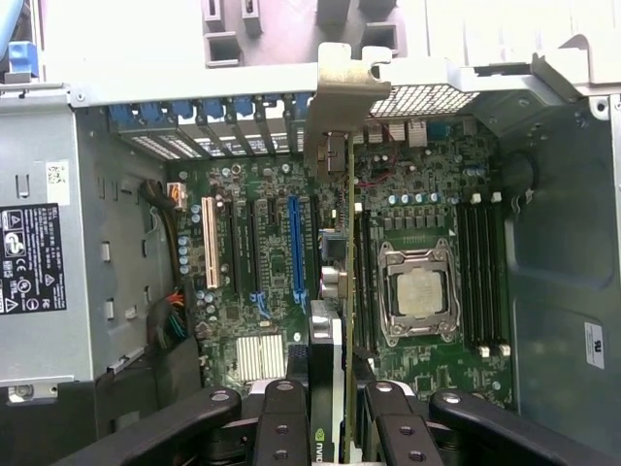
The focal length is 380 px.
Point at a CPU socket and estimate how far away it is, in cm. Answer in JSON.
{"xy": [419, 303], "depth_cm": 37.0}
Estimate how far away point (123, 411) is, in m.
0.241
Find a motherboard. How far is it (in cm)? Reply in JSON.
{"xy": [262, 227], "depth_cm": 37.4}
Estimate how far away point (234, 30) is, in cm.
38.9
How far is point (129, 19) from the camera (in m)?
0.392
